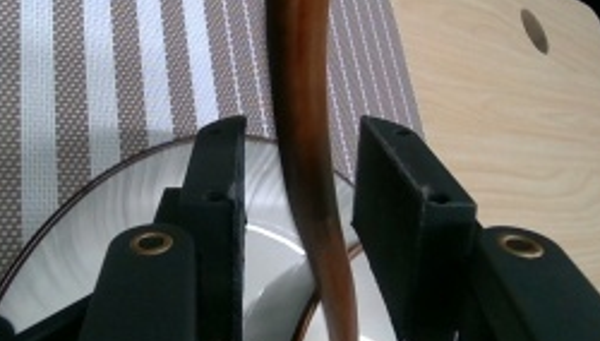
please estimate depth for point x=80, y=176 Somewhere near 17.1 cm.
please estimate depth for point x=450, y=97 Somewhere near 36.1 cm.
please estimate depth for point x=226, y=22 Somewhere near 23.7 cm.
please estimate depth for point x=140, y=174 Somewhere near 15.4 cm.
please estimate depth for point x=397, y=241 Somewhere near 8.7 cm.
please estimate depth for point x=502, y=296 Somewhere near 6.6 cm.
